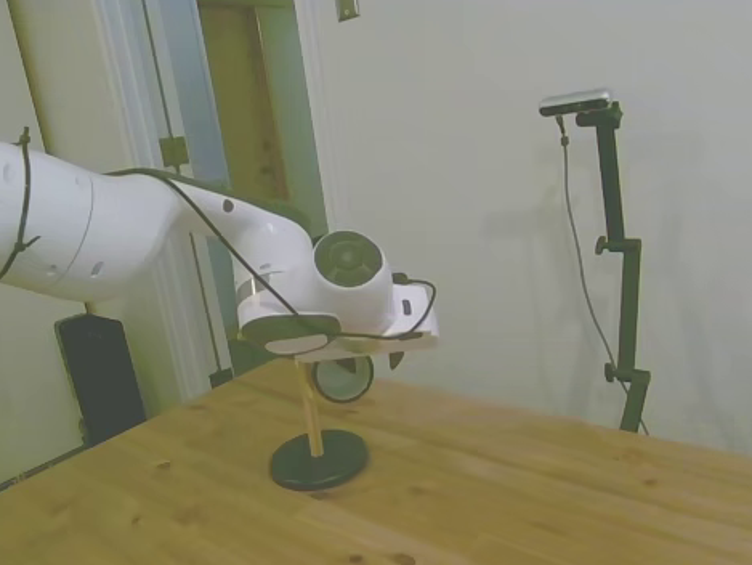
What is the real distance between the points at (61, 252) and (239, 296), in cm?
23.6
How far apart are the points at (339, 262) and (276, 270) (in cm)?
8.1
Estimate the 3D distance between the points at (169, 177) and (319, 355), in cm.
33.4
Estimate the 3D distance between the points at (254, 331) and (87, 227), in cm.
22.6
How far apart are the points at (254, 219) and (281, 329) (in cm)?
13.2
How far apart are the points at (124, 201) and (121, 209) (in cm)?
1.1
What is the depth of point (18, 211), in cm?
44.8
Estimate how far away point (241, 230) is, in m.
0.71
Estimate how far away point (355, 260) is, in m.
0.65
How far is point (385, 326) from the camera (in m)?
0.75
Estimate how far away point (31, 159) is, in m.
0.47
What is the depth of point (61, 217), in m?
0.47
